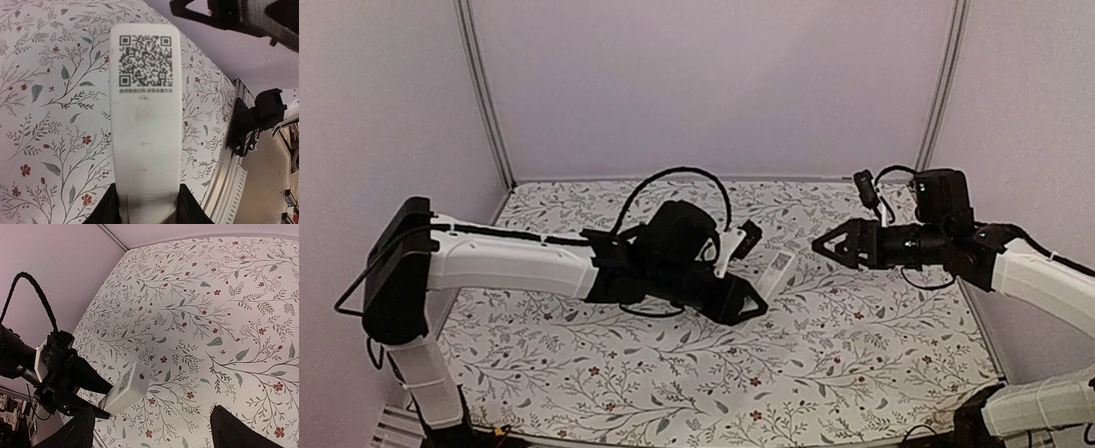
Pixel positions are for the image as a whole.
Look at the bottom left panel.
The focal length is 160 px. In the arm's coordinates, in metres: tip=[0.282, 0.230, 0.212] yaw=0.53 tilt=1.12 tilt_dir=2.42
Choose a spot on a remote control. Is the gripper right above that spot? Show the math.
Remote control: at (125, 387)
Spot straight below the gripper: (215, 420)
Offset right in the image ~ -0.044 m
Offset up in the image ~ 0.033 m
Image right, in the arm's axes = (cos(yaw), sin(yaw)) = (cos(0.53), sin(0.53)) = (0.863, 0.506)
Image up, in the arm's axes = (-sin(yaw), cos(yaw)) = (-0.506, 0.863)
Move = offset right * image right + offset up * image up = -0.044 * (0.863, 0.506) + 0.033 * (-0.506, 0.863) = (-0.055, 0.006) m
Target = tip + move = (0.282, 0.230) + (-0.055, 0.006) = (0.227, 0.236) m
Length of the move = sqrt((-0.055)**2 + 0.006**2) = 0.055 m
Lined up (within 0.02 m)? 0.055 >= 0.02, so no
